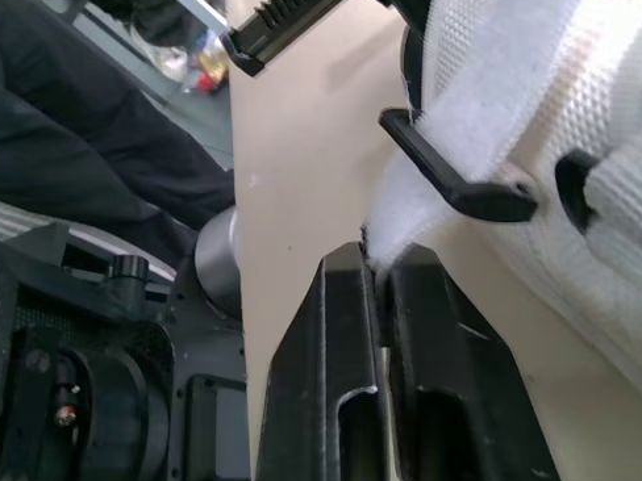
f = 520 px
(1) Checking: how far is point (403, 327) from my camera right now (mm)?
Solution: 69 millimeters.
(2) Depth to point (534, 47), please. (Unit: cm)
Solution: 6 centimeters.
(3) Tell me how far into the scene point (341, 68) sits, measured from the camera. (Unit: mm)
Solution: 181 millimeters.
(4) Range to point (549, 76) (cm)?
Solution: 6 centimeters.
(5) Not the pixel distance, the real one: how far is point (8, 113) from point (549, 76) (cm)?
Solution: 73 centimeters.
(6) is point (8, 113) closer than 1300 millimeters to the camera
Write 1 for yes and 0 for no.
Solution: 1
